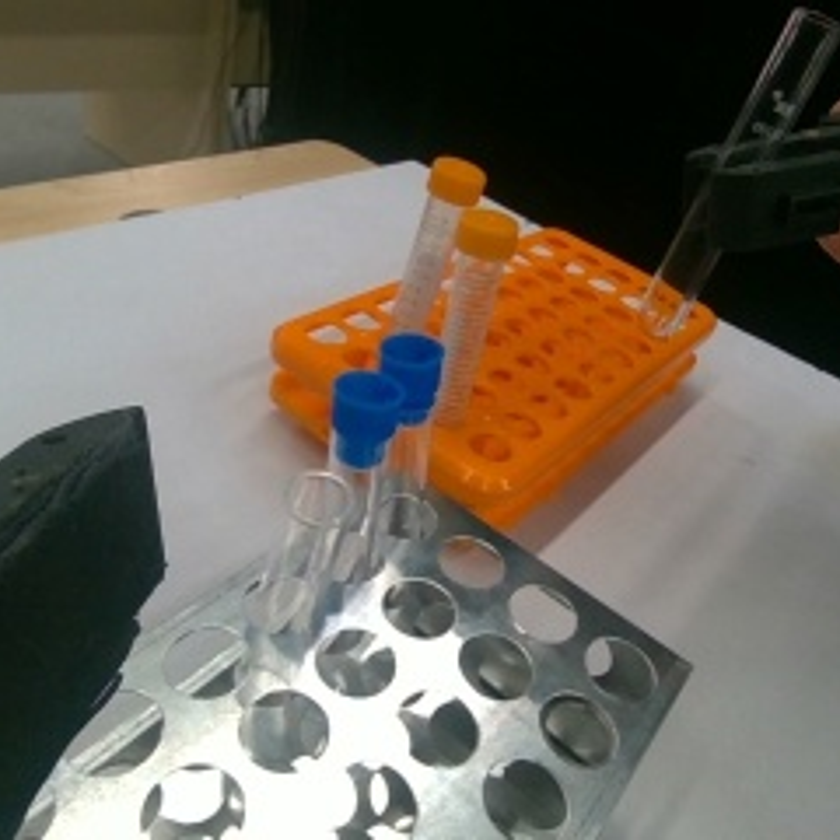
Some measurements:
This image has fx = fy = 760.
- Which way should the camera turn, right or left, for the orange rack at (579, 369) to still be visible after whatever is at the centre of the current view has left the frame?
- right
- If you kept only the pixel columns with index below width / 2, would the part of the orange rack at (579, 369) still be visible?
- no
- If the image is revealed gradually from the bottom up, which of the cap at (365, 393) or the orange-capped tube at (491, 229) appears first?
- the cap
